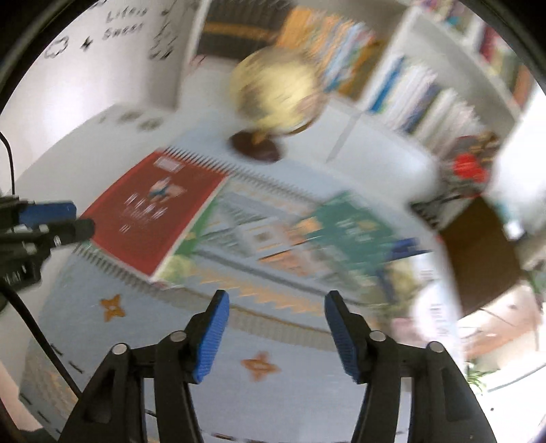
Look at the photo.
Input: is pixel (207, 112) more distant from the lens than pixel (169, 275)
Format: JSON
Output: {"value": true}
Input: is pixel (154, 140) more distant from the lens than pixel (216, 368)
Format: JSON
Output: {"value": true}
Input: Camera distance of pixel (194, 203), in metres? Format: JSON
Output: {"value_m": 0.294}
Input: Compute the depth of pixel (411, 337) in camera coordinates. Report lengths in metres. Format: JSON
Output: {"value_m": 0.287}
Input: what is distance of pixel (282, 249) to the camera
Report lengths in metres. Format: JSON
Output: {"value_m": 0.333}
